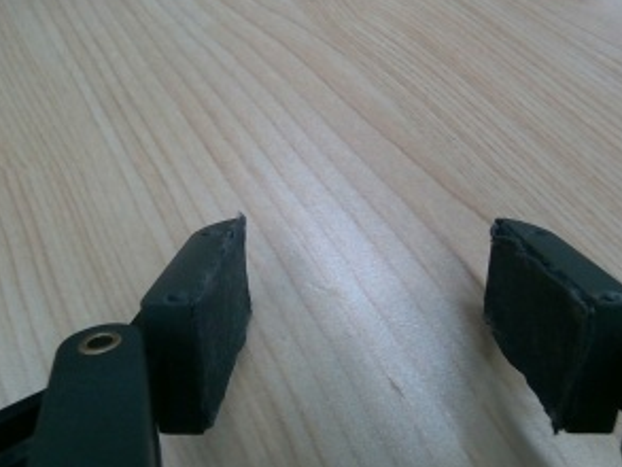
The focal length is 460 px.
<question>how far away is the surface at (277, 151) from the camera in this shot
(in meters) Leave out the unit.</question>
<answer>0.132</answer>
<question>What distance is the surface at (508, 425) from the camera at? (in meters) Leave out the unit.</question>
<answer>0.094</answer>
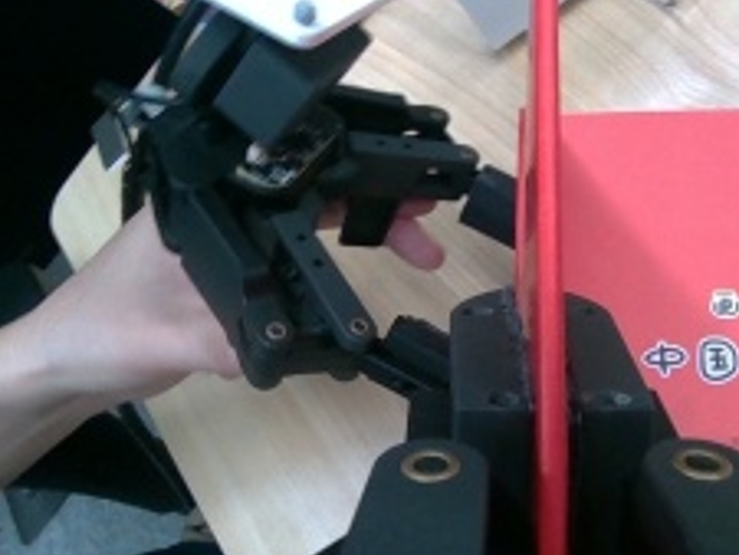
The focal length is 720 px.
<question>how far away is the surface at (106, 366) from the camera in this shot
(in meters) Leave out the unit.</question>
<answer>0.274</answer>
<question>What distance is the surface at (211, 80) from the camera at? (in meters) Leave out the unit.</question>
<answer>0.200</answer>
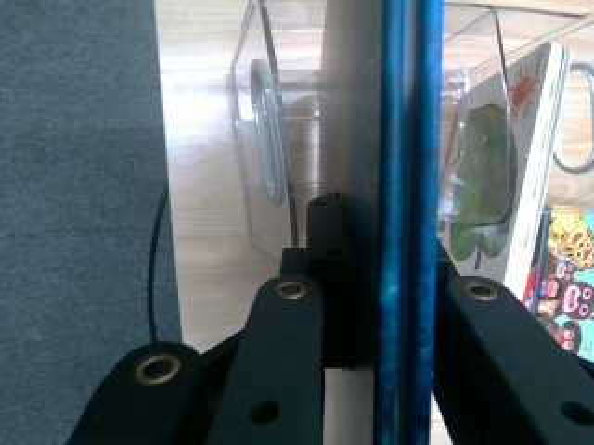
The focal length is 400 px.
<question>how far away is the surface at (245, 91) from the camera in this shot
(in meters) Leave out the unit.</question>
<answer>0.339</answer>
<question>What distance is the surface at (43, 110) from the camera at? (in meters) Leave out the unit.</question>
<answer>0.881</answer>
